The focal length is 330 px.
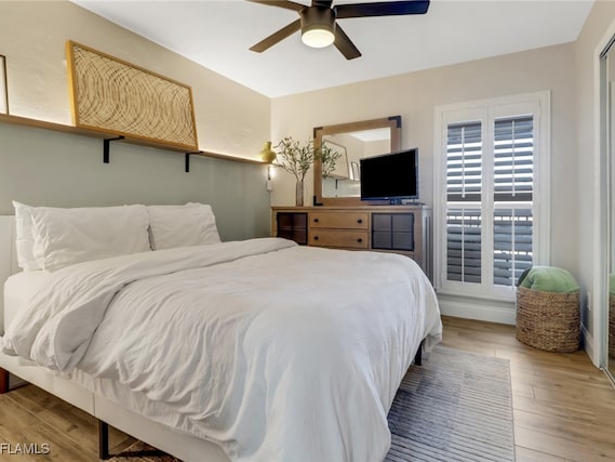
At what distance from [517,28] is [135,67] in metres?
3.18

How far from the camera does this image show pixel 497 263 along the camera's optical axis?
10.4ft

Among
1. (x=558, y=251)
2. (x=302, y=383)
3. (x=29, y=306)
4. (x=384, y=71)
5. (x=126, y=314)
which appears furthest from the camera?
(x=384, y=71)

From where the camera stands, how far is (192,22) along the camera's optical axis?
2.72 meters

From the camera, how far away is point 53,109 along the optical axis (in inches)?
93.0

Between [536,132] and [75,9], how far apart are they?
3925 mm

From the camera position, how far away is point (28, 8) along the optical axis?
224 cm

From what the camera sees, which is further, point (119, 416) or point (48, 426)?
point (48, 426)

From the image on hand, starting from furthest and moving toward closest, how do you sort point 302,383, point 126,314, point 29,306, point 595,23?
point 595,23 → point 29,306 → point 126,314 → point 302,383

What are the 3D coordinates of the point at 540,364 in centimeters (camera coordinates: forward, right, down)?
(232, 169, 96)

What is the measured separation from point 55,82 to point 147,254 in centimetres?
151

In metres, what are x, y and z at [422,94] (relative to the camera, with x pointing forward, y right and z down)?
(3.51, 1.24, -1.47)

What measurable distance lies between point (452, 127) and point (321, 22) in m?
2.01

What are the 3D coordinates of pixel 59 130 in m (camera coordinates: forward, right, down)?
(2.33, -1.68, -0.69)

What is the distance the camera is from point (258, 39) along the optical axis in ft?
9.72

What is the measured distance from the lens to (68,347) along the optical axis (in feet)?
4.55

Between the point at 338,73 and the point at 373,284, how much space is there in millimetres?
2892

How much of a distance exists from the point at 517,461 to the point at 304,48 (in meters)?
3.32

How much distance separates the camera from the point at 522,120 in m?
3.06

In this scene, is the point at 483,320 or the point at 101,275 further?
the point at 483,320

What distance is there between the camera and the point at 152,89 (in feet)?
9.55

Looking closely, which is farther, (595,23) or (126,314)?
(595,23)

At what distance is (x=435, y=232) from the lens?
3.47 metres
